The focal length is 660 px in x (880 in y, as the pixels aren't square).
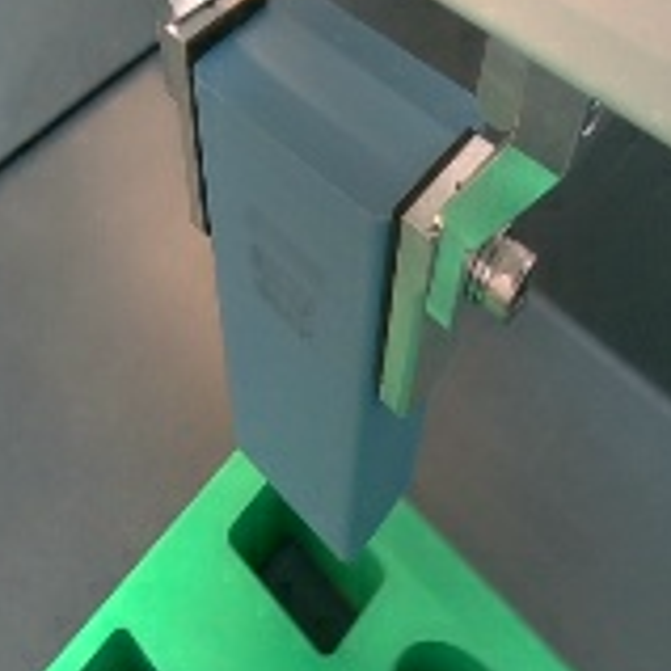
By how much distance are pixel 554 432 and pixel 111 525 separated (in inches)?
8.31

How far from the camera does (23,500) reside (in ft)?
0.958

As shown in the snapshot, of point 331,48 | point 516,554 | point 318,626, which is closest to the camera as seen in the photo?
point 331,48

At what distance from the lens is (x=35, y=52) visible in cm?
40.7

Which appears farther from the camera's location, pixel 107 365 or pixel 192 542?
pixel 107 365

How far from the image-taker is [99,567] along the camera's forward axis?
278 millimetres

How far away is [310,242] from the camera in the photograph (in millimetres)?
130

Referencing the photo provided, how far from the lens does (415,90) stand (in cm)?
12.8

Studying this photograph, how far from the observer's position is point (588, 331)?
350 mm

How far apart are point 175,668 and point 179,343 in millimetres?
151

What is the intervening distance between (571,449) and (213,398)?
17.3cm

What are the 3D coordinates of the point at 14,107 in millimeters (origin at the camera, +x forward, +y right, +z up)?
(399, -198, 106)

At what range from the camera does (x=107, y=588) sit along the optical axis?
0.274m

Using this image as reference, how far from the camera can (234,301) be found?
0.161 metres

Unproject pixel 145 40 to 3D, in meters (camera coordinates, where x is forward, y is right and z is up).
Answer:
(0.449, -0.129, 0.150)

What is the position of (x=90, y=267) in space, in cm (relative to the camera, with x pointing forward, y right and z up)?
(35.9, -13.6, 2.8)

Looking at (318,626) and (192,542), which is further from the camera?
(318,626)

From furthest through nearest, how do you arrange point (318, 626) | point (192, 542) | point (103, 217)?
point (103, 217)
point (318, 626)
point (192, 542)

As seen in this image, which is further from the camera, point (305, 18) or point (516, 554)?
point (516, 554)

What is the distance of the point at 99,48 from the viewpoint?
43.1cm

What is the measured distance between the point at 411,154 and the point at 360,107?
0.013 meters

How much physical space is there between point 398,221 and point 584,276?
247 millimetres
